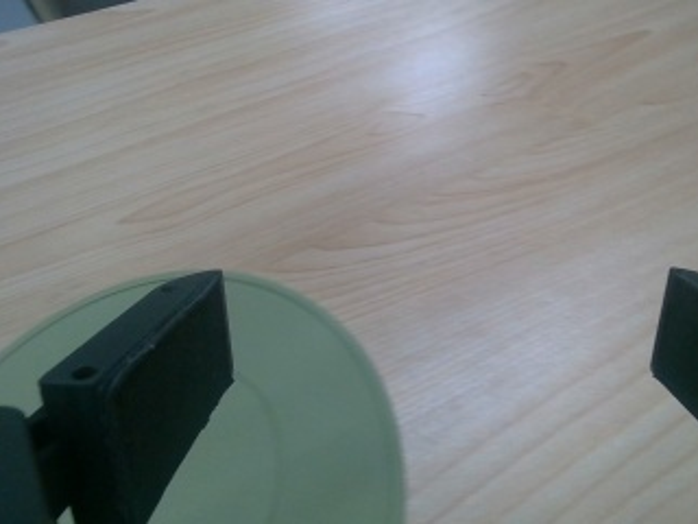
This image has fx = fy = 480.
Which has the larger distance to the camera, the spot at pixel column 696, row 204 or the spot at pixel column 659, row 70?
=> spot at pixel column 659, row 70
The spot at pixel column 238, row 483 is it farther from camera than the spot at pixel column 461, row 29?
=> Nope.
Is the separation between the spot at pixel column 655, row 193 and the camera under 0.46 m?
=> Yep.
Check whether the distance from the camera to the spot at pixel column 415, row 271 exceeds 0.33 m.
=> Nope.
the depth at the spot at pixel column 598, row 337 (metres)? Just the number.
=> 0.177
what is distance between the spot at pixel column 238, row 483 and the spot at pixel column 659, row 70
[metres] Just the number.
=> 0.306
